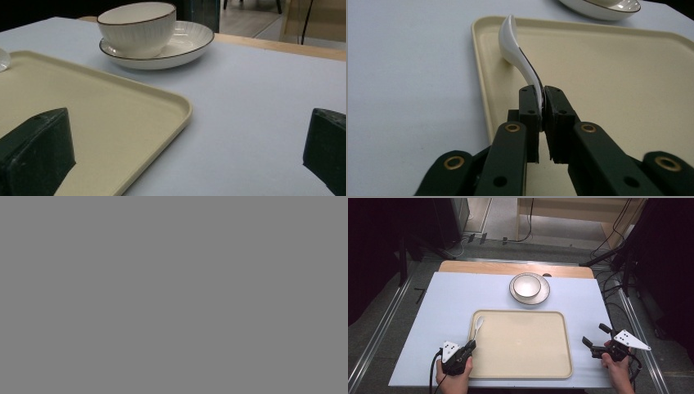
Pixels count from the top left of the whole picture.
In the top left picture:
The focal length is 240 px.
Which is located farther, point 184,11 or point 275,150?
point 184,11

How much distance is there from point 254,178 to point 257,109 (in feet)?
0.313

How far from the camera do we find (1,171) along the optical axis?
0.054 m

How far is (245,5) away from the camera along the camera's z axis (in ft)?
10.909

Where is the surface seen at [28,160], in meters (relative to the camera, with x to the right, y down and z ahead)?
(-0.038, 0.017, 0.063)

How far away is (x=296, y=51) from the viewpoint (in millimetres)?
435

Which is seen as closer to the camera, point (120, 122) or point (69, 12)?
point (120, 122)

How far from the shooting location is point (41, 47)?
1.614ft

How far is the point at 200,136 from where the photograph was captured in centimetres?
22.9

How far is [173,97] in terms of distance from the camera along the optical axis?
26.9cm

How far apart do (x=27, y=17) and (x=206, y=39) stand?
3.021ft

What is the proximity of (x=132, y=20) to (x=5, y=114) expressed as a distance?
0.223 metres

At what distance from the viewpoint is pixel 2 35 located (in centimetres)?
59.1

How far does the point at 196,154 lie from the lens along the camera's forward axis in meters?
0.207

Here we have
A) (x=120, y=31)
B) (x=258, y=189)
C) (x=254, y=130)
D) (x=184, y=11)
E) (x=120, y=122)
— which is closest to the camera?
(x=258, y=189)

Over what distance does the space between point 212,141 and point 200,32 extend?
0.234m

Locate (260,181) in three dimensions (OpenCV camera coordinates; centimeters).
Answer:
(6.6, 6.3, 17.7)

